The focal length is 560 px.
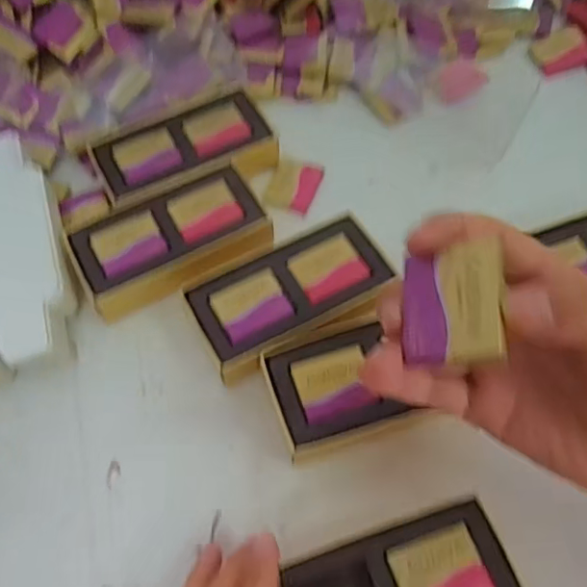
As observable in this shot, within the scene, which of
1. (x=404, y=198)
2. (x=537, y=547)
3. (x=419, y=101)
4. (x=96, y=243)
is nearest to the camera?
(x=537, y=547)

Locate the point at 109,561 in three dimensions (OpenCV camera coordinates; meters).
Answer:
(-0.091, 0.133, 0.279)

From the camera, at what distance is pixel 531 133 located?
40.6cm

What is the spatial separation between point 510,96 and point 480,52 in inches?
1.89

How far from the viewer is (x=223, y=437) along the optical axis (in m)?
0.307

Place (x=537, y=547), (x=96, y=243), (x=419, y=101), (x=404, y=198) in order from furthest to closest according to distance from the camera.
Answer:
(x=419, y=101) → (x=404, y=198) → (x=96, y=243) → (x=537, y=547)

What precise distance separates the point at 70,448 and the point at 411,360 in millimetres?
211

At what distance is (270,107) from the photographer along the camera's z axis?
0.417 m

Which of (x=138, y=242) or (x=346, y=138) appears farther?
(x=346, y=138)

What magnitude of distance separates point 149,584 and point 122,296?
0.149 m

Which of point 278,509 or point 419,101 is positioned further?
point 419,101

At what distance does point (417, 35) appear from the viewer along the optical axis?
440 millimetres

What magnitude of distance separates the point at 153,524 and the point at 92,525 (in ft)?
0.101

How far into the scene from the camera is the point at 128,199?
0.348m

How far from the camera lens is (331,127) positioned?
413 millimetres

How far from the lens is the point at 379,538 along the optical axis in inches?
10.09

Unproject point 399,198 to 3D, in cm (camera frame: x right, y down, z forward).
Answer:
(7.1, -6.3, 37.8)

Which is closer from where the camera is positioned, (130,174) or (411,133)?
(130,174)

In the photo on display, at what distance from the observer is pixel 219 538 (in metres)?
0.284

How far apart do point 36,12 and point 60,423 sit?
0.321m

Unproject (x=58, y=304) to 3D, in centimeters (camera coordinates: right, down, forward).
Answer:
(-13.2, 0.6, 31.6)

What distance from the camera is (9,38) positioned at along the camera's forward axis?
1.374 feet

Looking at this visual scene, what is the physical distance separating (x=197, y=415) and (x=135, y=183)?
0.494 ft
